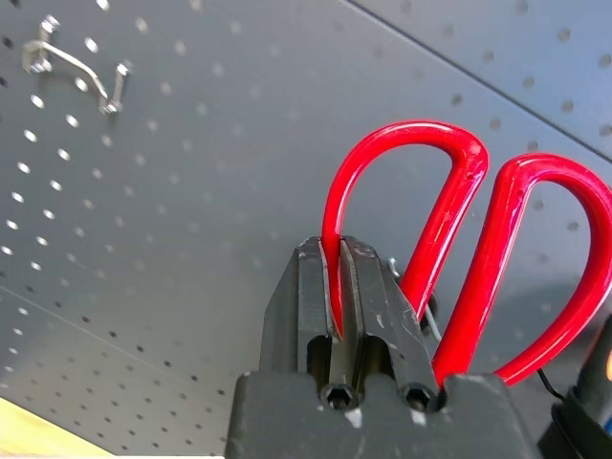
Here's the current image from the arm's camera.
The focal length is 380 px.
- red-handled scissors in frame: Yes
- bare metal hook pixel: (76, 63)
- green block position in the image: No green block in this image
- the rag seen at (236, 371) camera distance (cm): Rag not found
